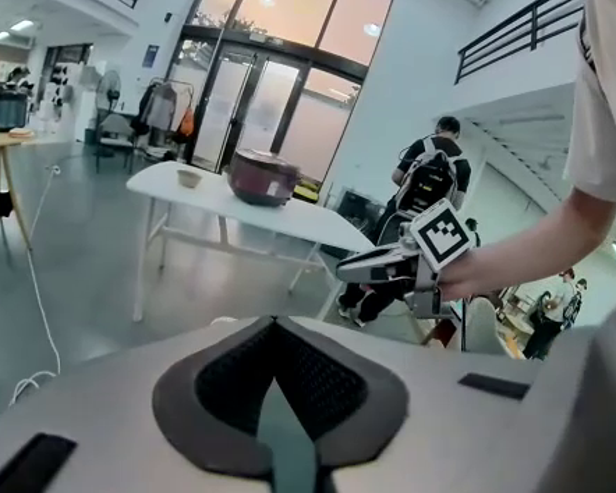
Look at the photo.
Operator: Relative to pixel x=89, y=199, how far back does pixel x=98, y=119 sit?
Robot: 0.86 metres
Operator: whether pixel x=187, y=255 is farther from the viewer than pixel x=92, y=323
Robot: yep
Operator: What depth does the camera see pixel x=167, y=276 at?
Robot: 1.23 metres
